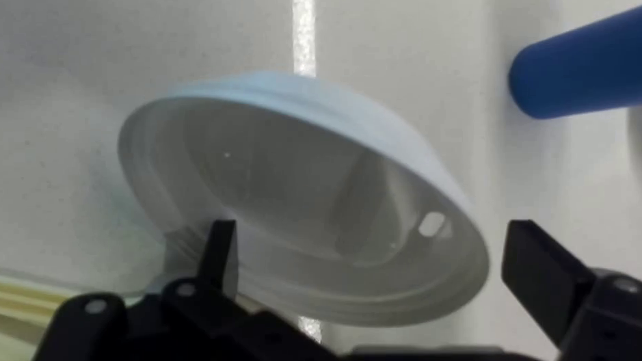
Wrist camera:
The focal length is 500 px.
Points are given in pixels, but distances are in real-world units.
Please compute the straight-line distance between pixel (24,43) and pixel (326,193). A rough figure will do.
4 inches
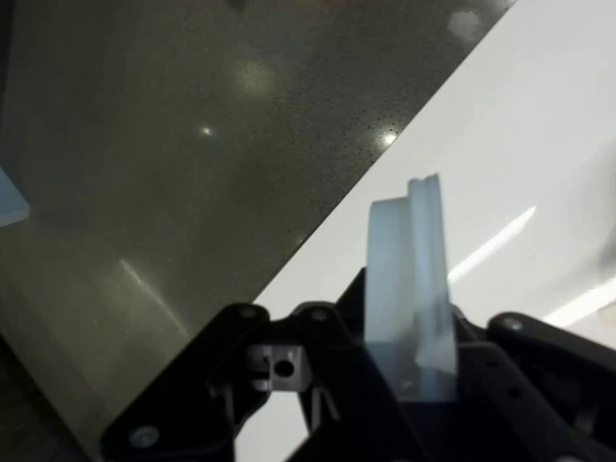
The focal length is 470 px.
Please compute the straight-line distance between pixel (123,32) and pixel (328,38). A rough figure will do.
34 inches
